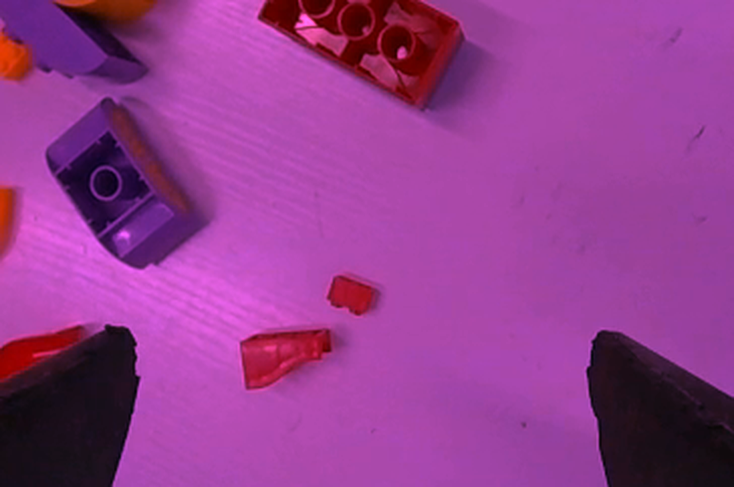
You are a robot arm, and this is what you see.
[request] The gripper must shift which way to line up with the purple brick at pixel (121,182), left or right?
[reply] Left.
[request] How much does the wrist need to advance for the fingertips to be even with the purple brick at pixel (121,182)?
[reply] Approximately 12.9 centimetres.
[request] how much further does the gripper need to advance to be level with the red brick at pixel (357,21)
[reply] Approximately 15.9 centimetres.
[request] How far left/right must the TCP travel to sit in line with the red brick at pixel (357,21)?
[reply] 0.6 centimetres left.
